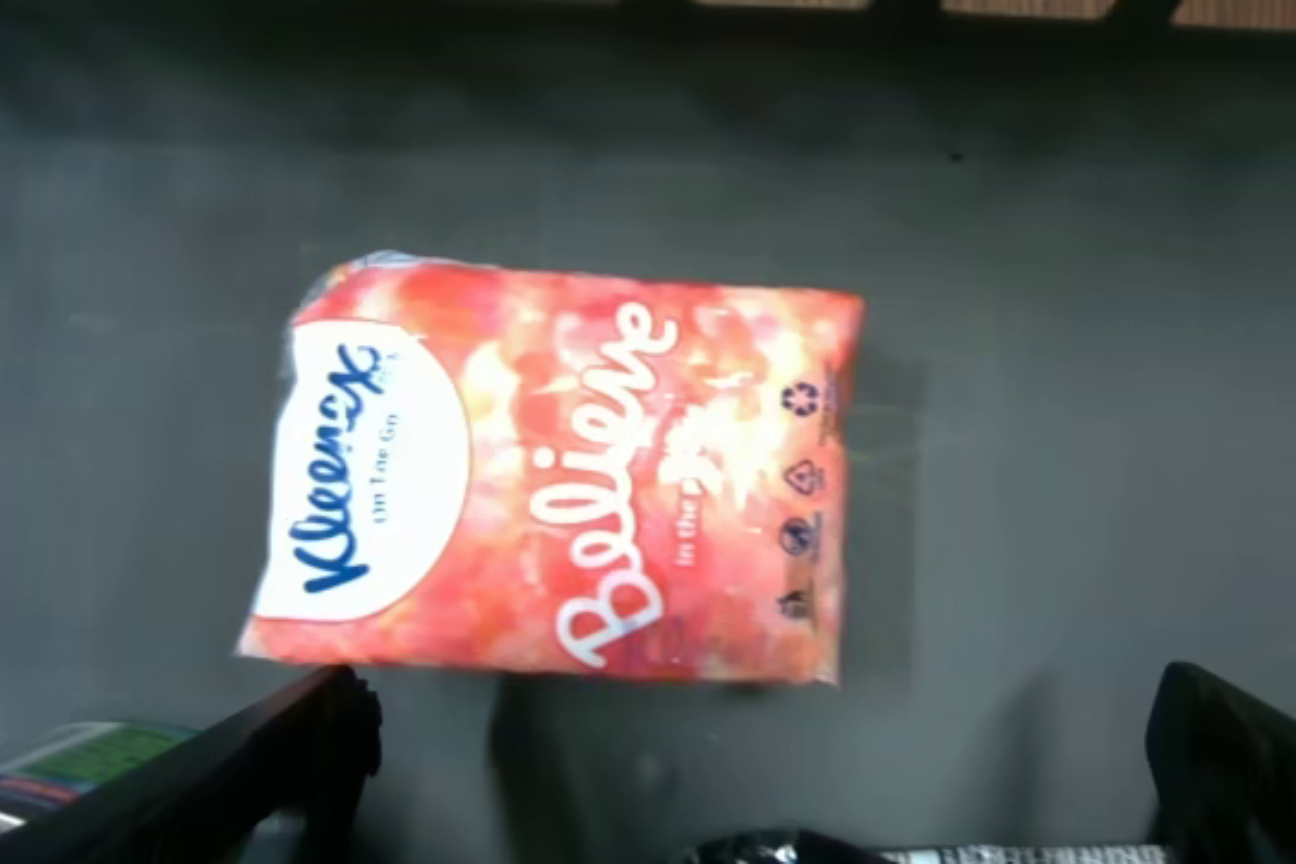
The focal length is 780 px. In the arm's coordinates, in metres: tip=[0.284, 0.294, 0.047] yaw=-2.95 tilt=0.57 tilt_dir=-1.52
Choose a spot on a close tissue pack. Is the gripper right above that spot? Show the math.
Close tissue pack: pixel (560, 478)
Where the gripper would land: (752, 705)
Gap right in the image ~ -0.023 m
Gap up in the image ~ 0.028 m
Image right, in the arm's axes = (cos(yaw), sin(yaw)) = (cos(-2.95), sin(-2.95)) = (-0.982, -0.190)
Image up, in the arm's axes = (-sin(yaw), cos(yaw)) = (0.190, -0.982)
Move = gap right * image right + gap up * image up = -0.023 * (-0.982, -0.190) + 0.028 * (0.190, -0.982) = (0.028, -0.023) m
Goal = tip + move = (0.284, 0.294) + (0.028, -0.023) = (0.312, 0.271) m
Distance to move = sqrt(0.028**2 + (-0.023)**2) = 0.036 m
Lined up (within 0.02 m)? 0.036 >= 0.02, so no
